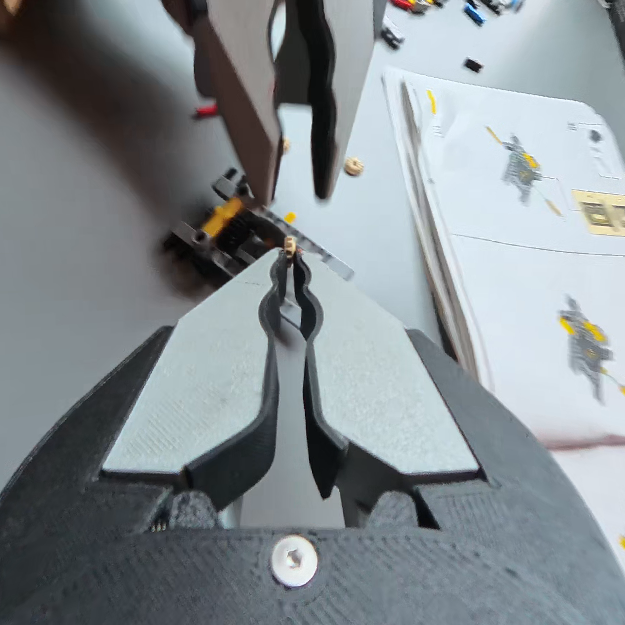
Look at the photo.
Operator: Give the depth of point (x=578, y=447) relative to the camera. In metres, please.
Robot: 0.220
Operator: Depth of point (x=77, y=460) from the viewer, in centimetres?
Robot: 6.5
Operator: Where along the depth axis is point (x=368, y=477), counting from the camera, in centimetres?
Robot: 6.9
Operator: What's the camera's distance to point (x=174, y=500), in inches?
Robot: 2.4
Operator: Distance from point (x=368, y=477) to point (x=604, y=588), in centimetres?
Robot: 3.3
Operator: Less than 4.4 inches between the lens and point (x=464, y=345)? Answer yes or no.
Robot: no
